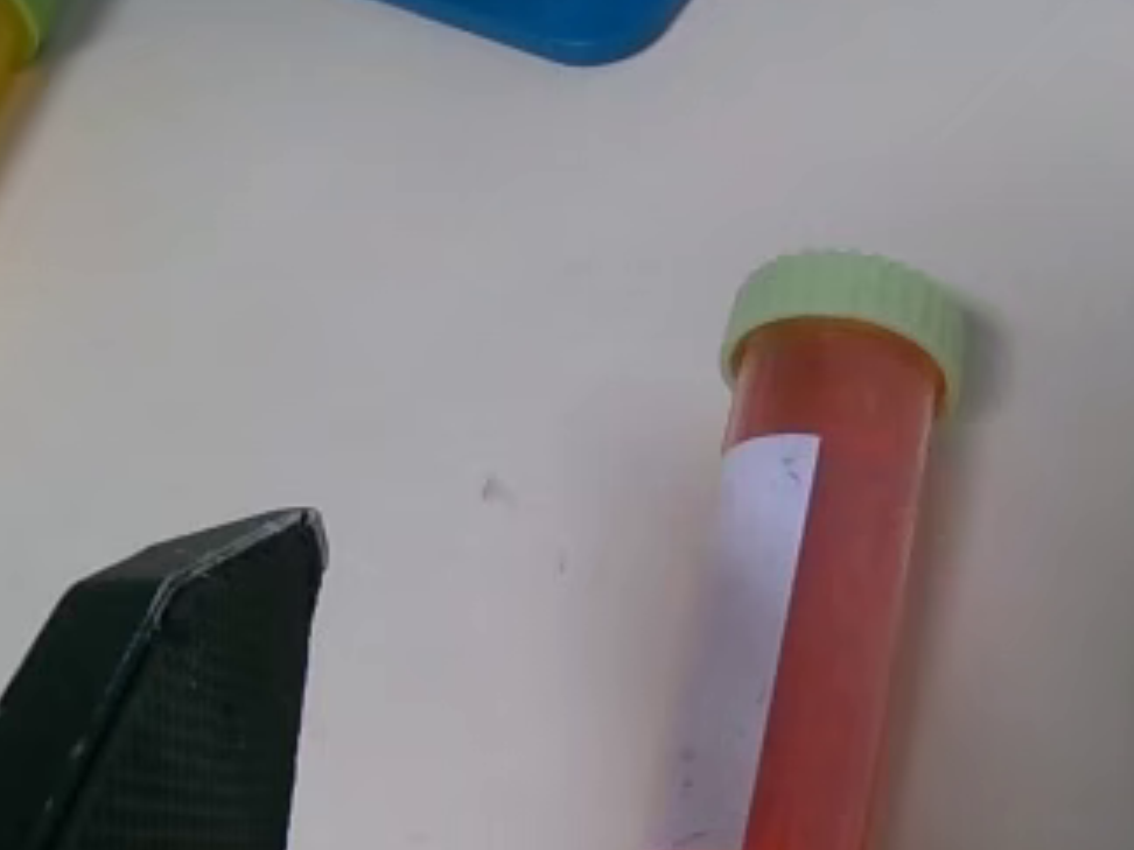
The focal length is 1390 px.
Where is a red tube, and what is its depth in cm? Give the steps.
Location: (792, 715)
Opposite edges: (686, 668), (890, 703)
Size in the image = sqrt((890 - 686)^2 + (703 - 668)^2) = 207 px
Actual size: about 2.6 cm
Depth = focal length * actual size / size in the image = 1390 * 2.6 / 207 = 17.5 cm
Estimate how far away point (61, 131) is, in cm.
25.9
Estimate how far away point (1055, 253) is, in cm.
21.7
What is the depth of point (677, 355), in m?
0.219
